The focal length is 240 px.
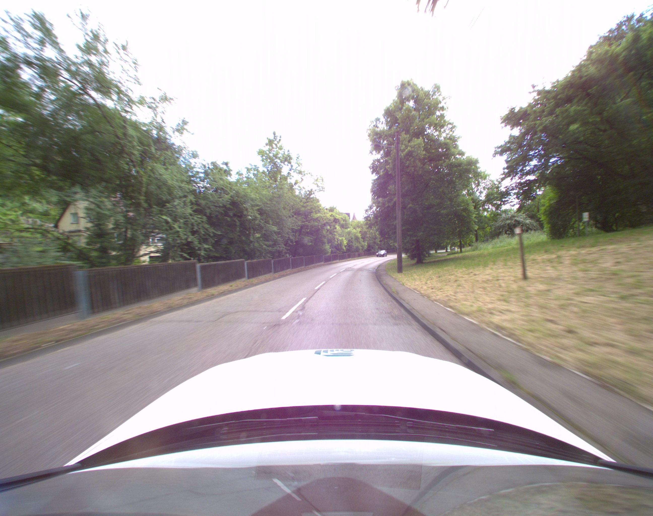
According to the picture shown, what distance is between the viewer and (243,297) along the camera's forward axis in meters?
9.47

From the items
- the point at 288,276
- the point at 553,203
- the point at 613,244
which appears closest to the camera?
the point at 613,244

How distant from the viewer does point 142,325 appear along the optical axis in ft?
18.4

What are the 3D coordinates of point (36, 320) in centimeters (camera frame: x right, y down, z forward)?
(-522, 112, 433)

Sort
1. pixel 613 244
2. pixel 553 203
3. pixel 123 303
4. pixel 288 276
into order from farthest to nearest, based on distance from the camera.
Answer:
pixel 553 203, pixel 288 276, pixel 613 244, pixel 123 303

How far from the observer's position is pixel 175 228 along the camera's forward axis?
51.5ft

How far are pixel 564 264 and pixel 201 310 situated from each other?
11958 mm

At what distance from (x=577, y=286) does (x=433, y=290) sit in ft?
12.2

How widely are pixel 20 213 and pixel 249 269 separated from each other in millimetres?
31457

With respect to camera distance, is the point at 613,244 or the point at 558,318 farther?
the point at 613,244

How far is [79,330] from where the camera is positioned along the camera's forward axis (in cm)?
472

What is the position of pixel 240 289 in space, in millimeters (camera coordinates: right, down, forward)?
(-4150, 1497, 11240)

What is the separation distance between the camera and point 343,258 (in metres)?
42.8

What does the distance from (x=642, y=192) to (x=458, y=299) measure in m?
19.0

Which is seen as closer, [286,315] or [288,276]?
[286,315]

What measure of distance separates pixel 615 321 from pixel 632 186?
2054 cm

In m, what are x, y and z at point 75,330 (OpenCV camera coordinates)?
(-4.85, 1.39, 4.64)

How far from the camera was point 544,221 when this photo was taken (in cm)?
2455

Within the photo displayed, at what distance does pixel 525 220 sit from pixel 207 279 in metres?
47.9

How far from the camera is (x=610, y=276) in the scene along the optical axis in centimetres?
600

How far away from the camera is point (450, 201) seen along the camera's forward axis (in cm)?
2111

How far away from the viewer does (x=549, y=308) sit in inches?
199

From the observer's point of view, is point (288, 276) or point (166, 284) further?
point (288, 276)
